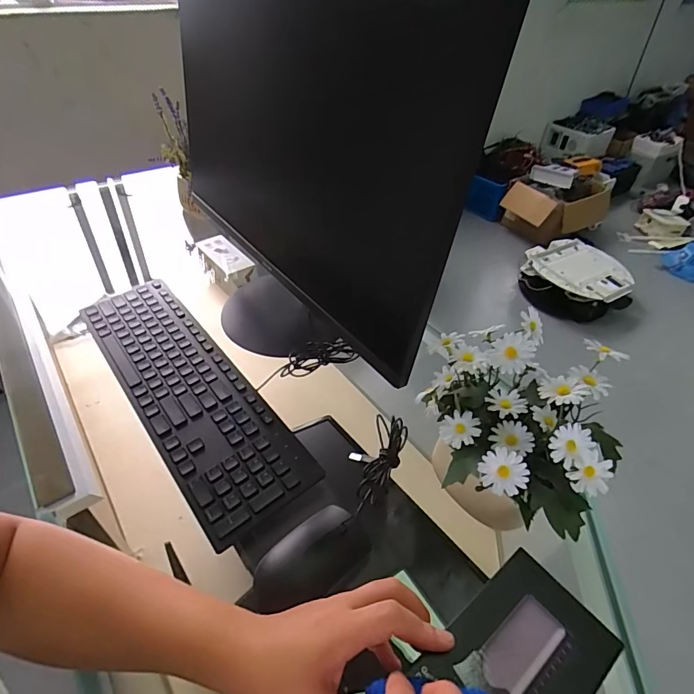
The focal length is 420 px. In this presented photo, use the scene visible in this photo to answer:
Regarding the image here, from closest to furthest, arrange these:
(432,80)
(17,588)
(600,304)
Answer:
(17,588) → (432,80) → (600,304)

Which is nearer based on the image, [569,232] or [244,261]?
[244,261]

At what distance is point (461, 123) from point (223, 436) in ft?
2.31

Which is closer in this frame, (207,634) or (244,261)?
(207,634)

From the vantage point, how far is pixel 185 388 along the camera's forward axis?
51.7cm

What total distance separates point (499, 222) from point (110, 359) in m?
2.64

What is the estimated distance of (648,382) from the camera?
2.14 meters

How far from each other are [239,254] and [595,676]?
3.523 ft

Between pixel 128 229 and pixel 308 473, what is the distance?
2.33 metres

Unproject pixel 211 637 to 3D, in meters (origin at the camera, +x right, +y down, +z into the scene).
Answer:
(-0.095, 0.204, 0.298)

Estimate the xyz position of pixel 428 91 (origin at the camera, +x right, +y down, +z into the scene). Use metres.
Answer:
(0.131, -0.409, 0.680)

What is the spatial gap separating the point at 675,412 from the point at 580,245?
0.94m

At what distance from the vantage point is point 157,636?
301 millimetres

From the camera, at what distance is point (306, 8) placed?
0.50m

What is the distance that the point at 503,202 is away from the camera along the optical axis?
258.4 centimetres

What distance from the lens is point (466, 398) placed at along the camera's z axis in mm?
386

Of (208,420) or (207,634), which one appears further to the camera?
(208,420)

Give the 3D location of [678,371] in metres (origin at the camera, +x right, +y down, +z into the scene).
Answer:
(1.635, 0.119, 2.092)

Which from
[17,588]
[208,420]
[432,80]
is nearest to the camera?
[17,588]

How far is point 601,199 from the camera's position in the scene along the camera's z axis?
8.039 feet

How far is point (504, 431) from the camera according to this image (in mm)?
378

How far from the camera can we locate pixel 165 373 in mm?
536

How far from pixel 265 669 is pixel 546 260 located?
2285 mm
